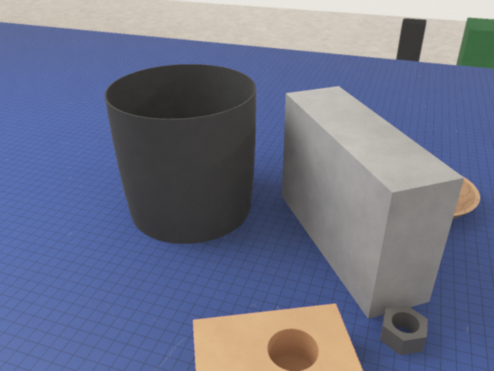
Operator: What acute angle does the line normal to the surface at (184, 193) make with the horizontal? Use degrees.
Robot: 2
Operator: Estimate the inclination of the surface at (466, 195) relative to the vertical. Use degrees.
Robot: 39
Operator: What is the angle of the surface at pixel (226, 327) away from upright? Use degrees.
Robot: 90
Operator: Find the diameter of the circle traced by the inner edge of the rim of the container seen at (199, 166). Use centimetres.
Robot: 11.3
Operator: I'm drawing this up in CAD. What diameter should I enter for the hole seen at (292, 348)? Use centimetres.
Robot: 2.8
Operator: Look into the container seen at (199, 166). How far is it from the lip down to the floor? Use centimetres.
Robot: 10.7
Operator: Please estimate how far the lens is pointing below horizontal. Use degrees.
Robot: 33
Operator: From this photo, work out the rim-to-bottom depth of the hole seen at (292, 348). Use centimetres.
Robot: 2.3
